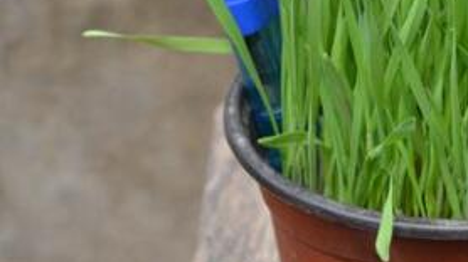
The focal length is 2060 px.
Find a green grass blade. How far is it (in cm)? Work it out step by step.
Pixel: (169, 42)
Edge pixels: (83, 34), (231, 49)
Span in the image = √((231 − 83)² + (49 − 34)²) = 149 px
True span ≈ 4.1 cm
Distance = focal length × true span ÷ span in the image = 2060 × 4.1 ÷ 149 = 56.7 cm
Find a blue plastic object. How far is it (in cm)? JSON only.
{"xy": [253, 29], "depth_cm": 58.1}
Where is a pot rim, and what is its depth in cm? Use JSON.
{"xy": [453, 224], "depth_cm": 52.7}
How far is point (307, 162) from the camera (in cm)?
56.5
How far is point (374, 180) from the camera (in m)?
0.55
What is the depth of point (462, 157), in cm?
53.9
